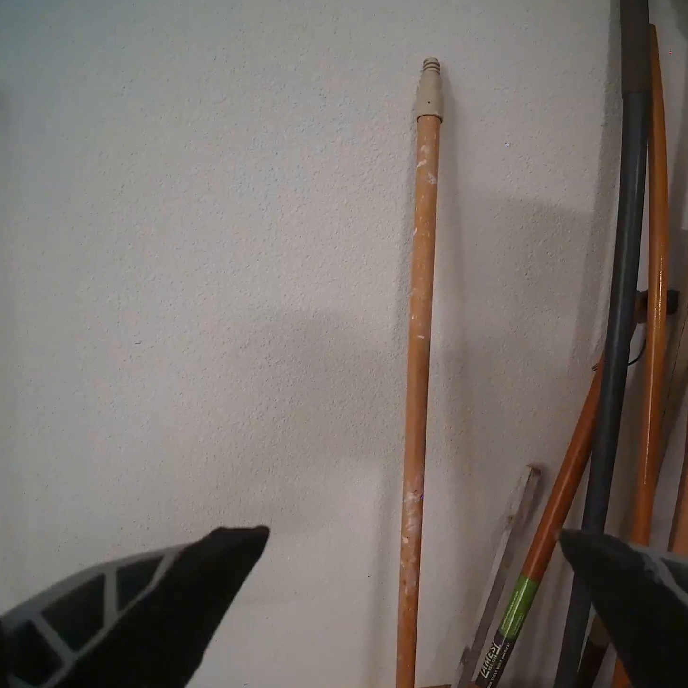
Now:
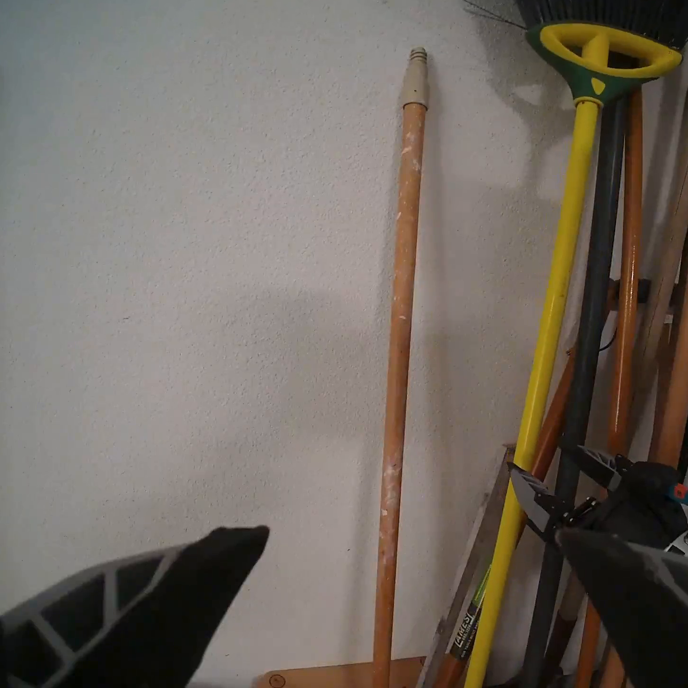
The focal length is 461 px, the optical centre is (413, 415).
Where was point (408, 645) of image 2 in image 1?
[432, 673]
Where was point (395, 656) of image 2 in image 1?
[419, 685]
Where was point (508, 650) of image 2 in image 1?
[538, 679]
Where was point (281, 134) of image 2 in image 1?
[292, 151]
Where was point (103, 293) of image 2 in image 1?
[115, 317]
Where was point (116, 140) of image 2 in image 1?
[124, 161]
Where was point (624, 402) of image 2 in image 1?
[655, 418]
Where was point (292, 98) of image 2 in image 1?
[302, 113]
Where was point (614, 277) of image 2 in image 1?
[641, 289]
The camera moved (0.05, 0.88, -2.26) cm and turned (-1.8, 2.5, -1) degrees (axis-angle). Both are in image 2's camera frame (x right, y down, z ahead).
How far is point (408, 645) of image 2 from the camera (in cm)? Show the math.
Same point in image 1: (432, 673)
Lens distortion: too large to triangulate
Depth by eye ≈ 81.6 cm
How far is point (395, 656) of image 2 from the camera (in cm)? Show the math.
Same point in image 1: (419, 685)
Lens distortion: too large to triangulate
Depth by eye ≈ 81.8 cm
